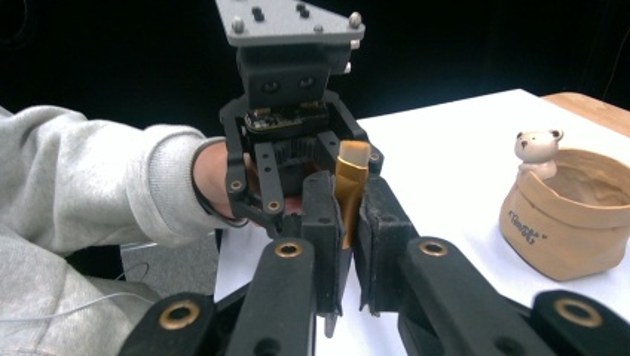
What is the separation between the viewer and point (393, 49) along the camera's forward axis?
1.04m

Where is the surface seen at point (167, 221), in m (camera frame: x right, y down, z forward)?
(-0.129, 0.039, 0.281)

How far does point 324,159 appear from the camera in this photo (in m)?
0.19

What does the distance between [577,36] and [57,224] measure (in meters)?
1.52

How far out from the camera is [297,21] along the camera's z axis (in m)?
0.16

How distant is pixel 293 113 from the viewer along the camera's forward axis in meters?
0.19

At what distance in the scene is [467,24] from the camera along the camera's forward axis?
3.429ft

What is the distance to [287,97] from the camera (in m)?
0.19

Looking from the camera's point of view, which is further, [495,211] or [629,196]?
[495,211]

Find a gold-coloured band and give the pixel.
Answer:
(349, 195)

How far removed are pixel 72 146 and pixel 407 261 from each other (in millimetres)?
339

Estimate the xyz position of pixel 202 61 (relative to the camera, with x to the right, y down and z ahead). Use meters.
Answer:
(-0.329, -0.343, 0.948)

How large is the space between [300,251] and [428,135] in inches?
17.18

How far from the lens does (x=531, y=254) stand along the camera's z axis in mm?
255

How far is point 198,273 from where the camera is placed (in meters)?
1.22

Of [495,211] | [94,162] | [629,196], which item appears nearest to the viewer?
[629,196]

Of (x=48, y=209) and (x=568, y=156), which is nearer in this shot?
(x=568, y=156)

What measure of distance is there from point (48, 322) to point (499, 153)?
486 mm
